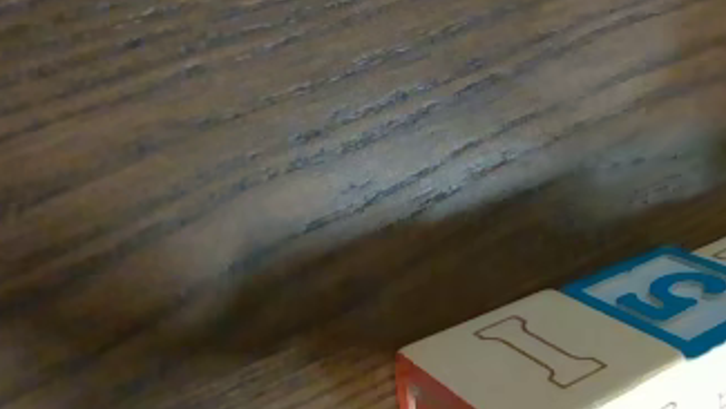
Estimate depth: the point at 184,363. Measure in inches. approximately 4 in
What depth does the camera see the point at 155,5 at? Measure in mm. approximately 82 mm
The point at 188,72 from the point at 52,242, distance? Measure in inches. approximately 1 in
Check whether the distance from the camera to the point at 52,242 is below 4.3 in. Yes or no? yes
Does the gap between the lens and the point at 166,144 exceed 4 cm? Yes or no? yes
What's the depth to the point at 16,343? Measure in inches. approximately 3 in
